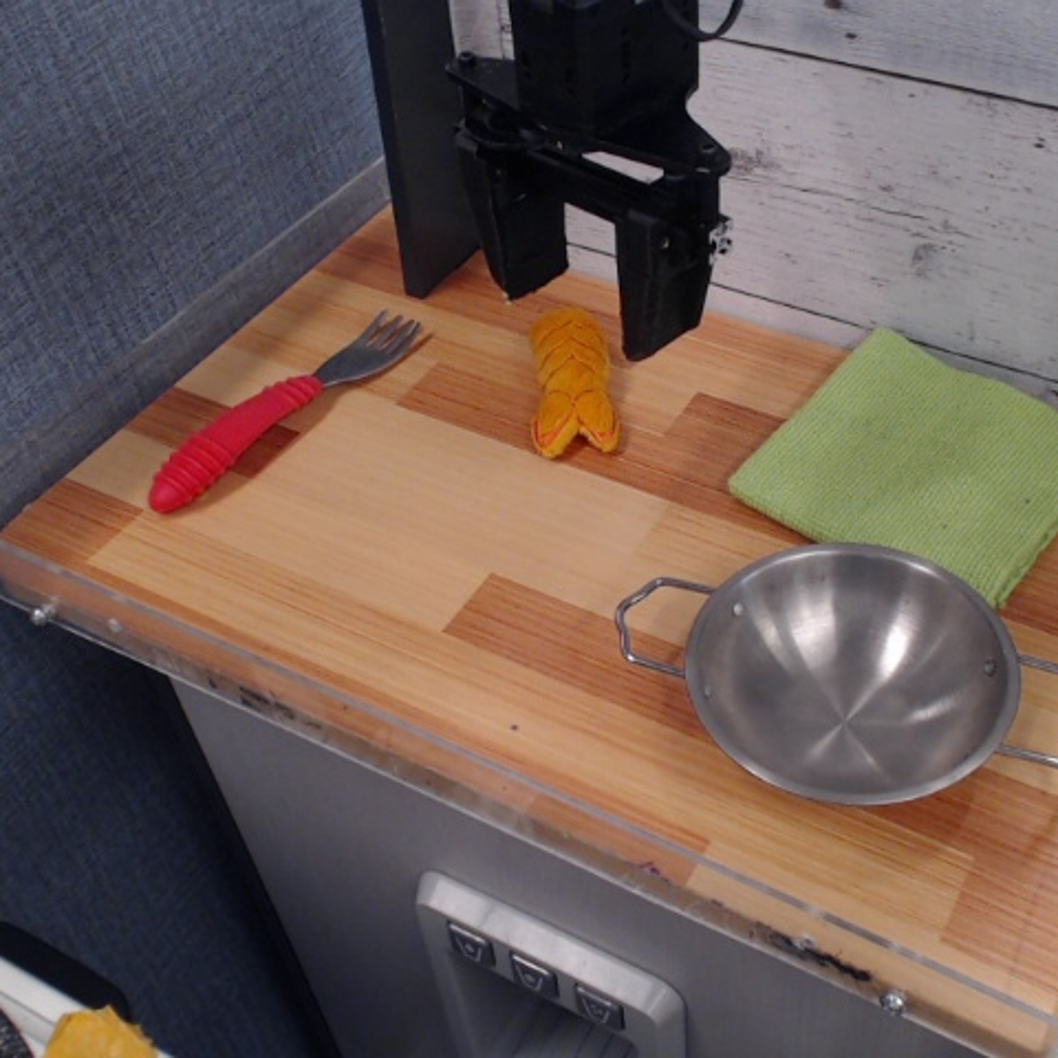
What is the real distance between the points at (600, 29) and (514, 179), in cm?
6.8
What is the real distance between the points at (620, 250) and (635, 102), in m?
0.040
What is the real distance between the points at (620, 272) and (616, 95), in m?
0.047
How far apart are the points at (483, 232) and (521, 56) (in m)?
0.065
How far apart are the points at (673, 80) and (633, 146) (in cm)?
3.2
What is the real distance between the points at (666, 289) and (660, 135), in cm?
4.6
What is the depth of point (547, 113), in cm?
36.3
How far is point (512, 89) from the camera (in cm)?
38.1
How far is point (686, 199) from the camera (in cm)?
35.8
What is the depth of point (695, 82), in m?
0.379
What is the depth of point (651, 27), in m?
0.356
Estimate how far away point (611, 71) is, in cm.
35.2
